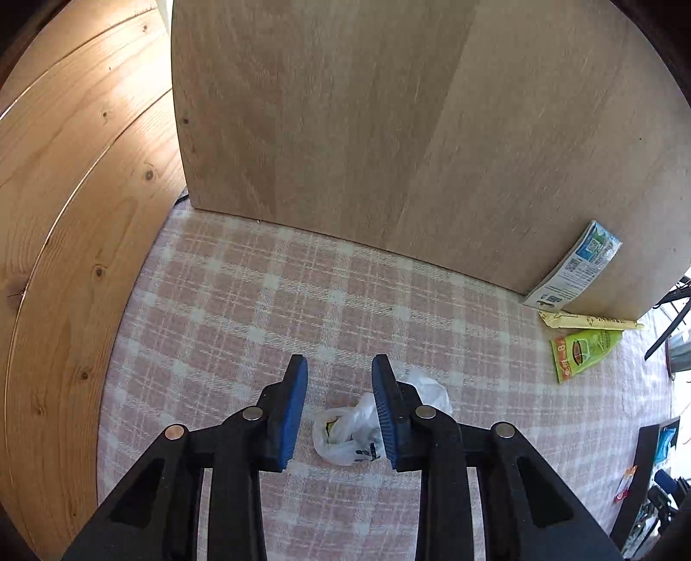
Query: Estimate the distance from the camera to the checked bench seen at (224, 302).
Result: 15.8 centimetres
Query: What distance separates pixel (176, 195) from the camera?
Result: 18.1 centimetres
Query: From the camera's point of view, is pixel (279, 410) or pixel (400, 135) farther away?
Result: pixel (400, 135)
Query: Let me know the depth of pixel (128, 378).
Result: 12.8 centimetres
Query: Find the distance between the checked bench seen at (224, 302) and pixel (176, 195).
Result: 11.1 centimetres
